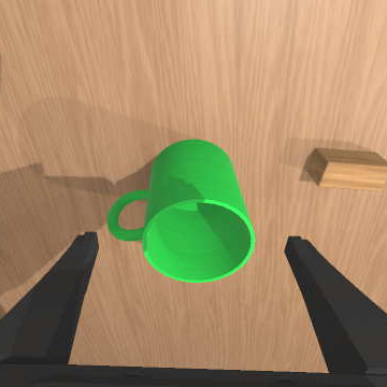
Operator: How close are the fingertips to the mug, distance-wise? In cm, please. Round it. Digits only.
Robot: 19
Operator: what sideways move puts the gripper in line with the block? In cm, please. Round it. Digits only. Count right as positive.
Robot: 15
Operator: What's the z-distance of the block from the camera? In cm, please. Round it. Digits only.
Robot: 28
